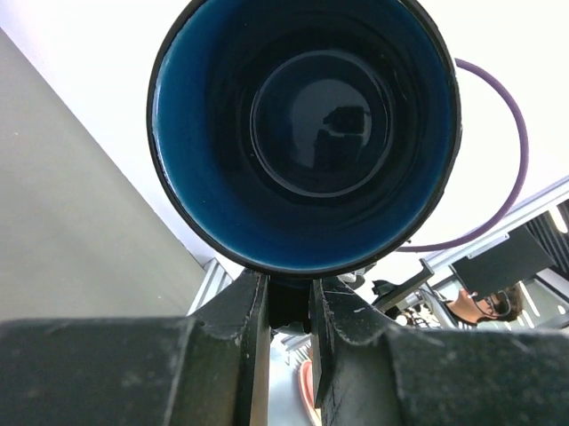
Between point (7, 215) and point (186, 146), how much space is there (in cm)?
43.6

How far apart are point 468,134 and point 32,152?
79.3 cm

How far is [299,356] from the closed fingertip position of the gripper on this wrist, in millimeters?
854

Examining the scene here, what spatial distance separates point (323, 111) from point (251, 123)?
3.2 cm

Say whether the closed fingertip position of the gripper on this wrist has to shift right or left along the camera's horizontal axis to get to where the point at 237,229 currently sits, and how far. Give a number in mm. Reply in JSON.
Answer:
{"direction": "left", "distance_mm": 18}

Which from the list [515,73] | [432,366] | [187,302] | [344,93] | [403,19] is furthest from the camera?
[515,73]

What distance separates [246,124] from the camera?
0.147 meters

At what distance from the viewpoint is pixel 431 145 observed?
4.30 inches

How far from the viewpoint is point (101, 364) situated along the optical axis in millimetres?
32

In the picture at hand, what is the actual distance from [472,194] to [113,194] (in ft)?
2.461

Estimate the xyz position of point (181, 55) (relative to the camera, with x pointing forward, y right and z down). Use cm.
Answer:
(9.6, -3.0, -4.4)

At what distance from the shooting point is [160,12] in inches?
25.55

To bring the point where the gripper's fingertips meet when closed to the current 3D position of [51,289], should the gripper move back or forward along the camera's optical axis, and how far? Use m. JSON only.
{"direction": "forward", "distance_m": 0.263}

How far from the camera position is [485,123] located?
71.8cm

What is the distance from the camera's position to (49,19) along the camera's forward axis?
2.146 feet

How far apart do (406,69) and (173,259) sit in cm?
64.5

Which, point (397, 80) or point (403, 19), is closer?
point (403, 19)

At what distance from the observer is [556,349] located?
32 mm

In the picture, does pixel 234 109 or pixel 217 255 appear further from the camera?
pixel 217 255

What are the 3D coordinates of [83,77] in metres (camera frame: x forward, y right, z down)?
(0.683, -0.410, -0.271)

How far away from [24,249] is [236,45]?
0.432 m

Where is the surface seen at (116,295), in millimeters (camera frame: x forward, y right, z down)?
(497, -249, 118)

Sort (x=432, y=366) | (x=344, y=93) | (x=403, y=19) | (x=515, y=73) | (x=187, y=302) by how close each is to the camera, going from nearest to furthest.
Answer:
(x=432, y=366) < (x=403, y=19) < (x=344, y=93) < (x=187, y=302) < (x=515, y=73)

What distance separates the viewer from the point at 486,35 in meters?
0.658

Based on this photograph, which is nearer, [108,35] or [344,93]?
[344,93]

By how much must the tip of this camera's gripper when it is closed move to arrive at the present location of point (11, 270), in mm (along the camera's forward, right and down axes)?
(234, -311, 44)

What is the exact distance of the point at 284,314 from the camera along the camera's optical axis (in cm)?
12.0
